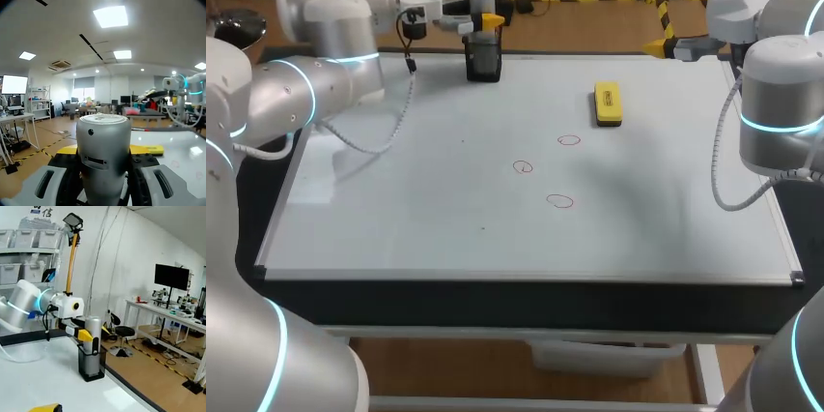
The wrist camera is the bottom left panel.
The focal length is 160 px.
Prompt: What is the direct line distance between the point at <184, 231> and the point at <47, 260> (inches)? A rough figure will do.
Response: Around 126 inches

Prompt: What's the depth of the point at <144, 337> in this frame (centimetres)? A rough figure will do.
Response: Around 307 centimetres

